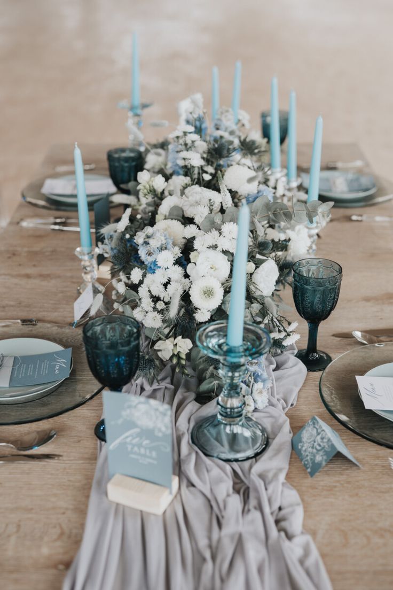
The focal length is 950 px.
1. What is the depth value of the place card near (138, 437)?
1131 millimetres
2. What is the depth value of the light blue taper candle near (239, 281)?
1116 millimetres
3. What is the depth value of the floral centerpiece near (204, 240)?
1363 millimetres
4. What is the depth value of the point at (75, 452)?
1253 millimetres
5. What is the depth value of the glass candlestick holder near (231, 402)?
1209 millimetres
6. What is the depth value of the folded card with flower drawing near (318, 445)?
1216 millimetres
